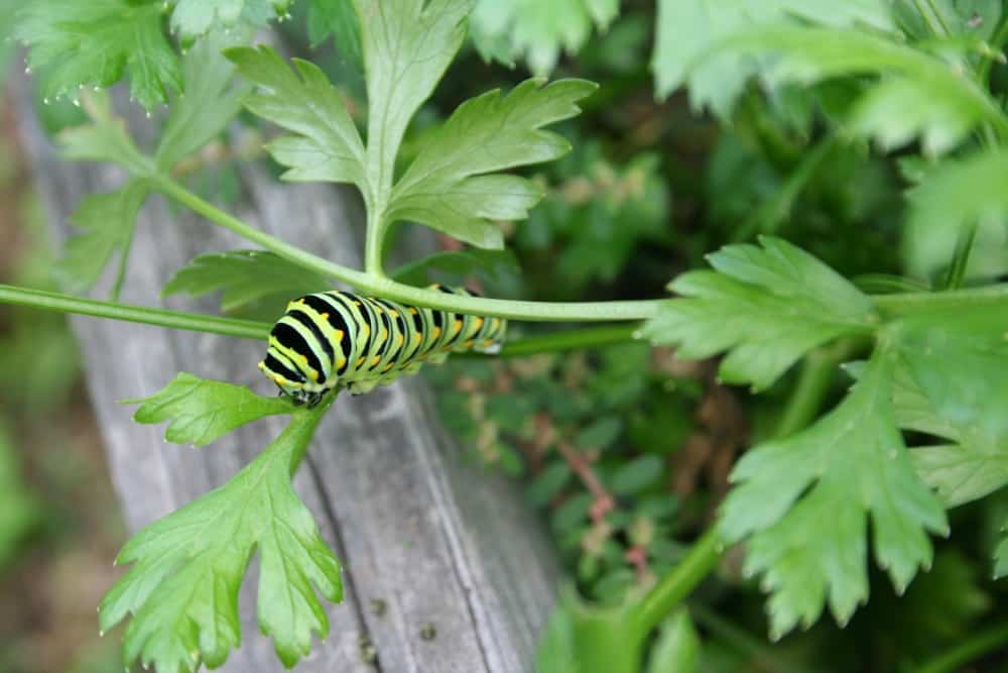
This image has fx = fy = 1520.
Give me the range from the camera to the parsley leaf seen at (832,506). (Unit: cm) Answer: Roughly 22.1 cm
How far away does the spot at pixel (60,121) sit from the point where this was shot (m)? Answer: Roughly 0.305 m
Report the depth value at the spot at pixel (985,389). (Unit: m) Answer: Roughly 0.218 m
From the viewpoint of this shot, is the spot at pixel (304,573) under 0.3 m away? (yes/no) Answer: Yes
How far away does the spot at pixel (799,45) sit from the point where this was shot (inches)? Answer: Roughly 7.7 in
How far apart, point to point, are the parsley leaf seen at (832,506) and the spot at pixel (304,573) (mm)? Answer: Roughly 81 mm
